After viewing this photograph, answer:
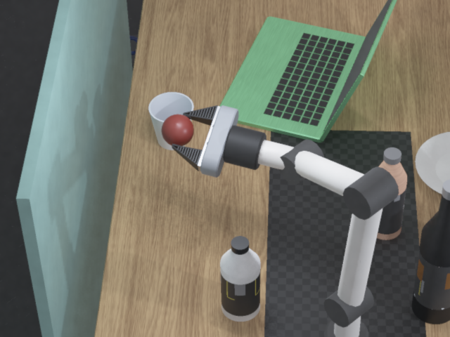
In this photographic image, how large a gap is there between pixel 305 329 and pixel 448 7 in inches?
36.84

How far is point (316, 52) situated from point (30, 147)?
2.831 ft

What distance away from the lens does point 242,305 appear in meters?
2.224

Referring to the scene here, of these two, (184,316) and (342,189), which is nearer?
(342,189)

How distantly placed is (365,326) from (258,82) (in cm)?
66.0

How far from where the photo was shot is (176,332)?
7.350 ft

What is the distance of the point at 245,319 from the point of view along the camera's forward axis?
225.0 centimetres

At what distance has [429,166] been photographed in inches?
98.27

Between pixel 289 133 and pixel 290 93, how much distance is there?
110 mm

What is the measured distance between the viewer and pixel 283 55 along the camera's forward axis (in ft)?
8.938

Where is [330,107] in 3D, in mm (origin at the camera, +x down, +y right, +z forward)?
(-122, 210, 2611)

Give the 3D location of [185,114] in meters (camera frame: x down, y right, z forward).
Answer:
(-0.095, -0.069, 2.287)

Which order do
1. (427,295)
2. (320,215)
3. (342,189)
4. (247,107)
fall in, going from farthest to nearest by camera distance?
(247,107)
(320,215)
(427,295)
(342,189)

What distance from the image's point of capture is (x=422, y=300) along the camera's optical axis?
87.15 inches

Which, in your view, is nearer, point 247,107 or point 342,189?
point 342,189

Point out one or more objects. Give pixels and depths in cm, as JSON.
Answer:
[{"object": "ball", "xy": [177, 130], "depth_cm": 225.2}]

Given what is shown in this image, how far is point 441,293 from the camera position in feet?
7.165

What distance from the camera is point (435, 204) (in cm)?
243.9
